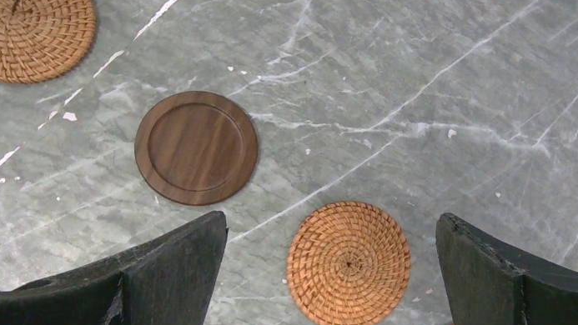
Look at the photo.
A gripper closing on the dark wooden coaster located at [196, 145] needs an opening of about 3.5 inches.
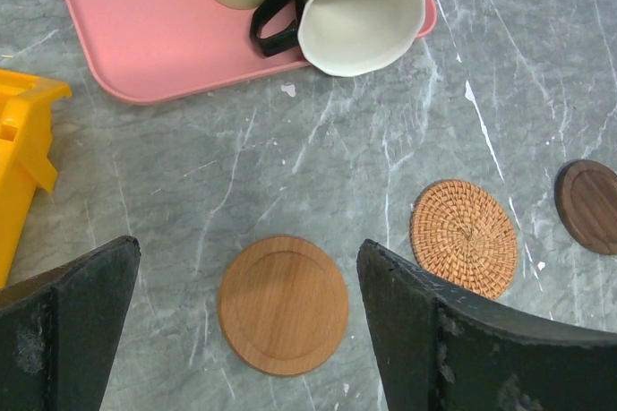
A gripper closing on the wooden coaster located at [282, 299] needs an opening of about 3.5 inches.
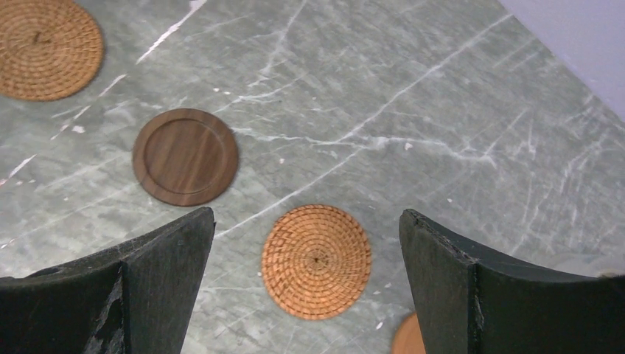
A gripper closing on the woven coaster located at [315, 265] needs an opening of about 4.2 inches.
